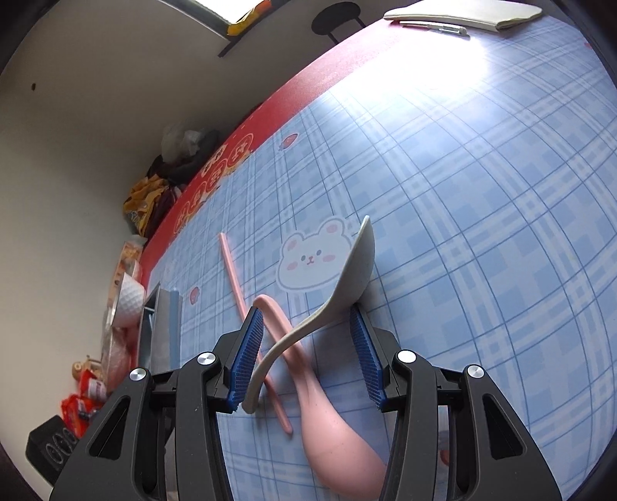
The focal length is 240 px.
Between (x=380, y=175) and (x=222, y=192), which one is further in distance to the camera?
(x=222, y=192)

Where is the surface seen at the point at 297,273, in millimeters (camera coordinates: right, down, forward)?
(-5, 12, 170)

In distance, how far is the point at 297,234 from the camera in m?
0.187

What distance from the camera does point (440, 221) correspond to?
0.112 metres

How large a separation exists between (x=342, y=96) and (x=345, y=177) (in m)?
0.137

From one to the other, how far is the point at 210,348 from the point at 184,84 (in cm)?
123.8

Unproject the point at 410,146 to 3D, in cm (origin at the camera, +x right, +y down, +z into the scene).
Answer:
(7.4, -7.7, 14.2)

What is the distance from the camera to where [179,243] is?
414 millimetres

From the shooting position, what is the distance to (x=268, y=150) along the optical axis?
0.291 meters

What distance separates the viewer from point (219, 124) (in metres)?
1.062

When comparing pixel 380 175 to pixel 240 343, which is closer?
pixel 240 343

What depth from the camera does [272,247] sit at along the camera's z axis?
0.665 ft

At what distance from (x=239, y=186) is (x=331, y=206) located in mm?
182

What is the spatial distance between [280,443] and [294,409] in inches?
1.17

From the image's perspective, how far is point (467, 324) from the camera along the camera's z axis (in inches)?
3.36

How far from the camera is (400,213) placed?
131mm

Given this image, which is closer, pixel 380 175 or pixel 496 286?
pixel 496 286

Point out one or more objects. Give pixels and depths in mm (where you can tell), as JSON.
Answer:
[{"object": "rounded pink plastic spoon", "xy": [332, 436], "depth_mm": 86}, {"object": "cream-white plastic spoon", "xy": [339, 281]}]
